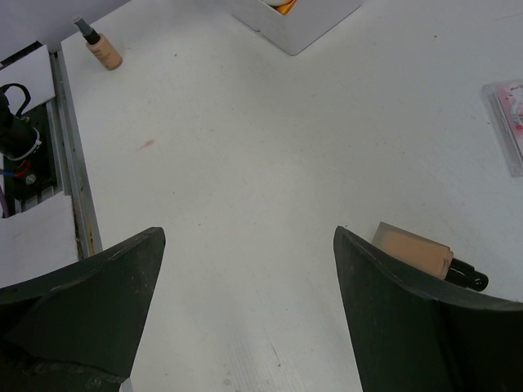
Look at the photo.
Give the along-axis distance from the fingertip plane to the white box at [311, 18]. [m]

Along the tool axis, the white box at [311, 18] sits beyond the tool tip by 0.398 metres.

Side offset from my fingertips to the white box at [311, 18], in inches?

The off-center distance of the white box at [311, 18] from the gripper centerline is 2.9 inches right.

